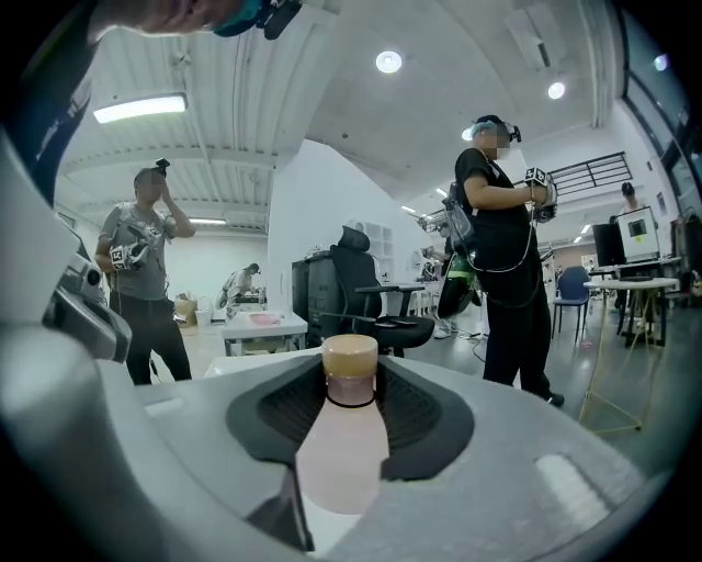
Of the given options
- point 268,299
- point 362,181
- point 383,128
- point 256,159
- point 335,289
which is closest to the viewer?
point 335,289

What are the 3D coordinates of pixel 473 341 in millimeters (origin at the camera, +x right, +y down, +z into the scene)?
(1409, 756, 1593)

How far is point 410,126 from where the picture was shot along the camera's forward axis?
3597mm

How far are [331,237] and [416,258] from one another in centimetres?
207.8

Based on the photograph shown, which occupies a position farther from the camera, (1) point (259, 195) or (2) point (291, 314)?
(1) point (259, 195)

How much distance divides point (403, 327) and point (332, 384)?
92.0 centimetres

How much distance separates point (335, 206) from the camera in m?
2.636

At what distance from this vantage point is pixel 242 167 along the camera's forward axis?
79.47 inches

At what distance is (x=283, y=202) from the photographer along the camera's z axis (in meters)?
1.642

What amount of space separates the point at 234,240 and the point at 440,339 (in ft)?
16.532

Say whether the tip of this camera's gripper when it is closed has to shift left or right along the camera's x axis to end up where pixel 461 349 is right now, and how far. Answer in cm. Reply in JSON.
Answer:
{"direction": "right", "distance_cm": 114.6}

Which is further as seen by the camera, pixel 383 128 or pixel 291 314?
pixel 383 128

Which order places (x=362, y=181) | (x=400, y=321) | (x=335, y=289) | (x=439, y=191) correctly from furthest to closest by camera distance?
(x=439, y=191), (x=362, y=181), (x=335, y=289), (x=400, y=321)

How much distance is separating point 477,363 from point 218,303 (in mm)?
4065

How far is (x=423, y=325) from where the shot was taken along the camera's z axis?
96.8cm

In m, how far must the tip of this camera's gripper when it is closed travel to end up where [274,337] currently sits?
0.876

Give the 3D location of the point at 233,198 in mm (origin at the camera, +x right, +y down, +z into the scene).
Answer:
(-2426, -1610, 2796)

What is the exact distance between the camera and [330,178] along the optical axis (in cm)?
267.3

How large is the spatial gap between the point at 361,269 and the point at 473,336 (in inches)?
68.97

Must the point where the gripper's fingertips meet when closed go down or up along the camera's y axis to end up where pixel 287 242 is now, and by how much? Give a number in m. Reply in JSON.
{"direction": "up", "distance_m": 0.413}

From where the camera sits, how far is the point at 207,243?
3532mm

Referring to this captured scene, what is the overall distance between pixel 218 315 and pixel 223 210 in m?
2.671

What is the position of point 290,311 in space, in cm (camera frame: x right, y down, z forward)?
(-43.8, 24.7, 113.2)

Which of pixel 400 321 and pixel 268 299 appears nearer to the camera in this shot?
pixel 400 321

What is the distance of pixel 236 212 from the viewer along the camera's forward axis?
308.8cm

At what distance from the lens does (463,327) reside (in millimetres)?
2216

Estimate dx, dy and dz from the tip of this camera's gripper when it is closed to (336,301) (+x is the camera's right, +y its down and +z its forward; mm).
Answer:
(-113, 142, 1190)
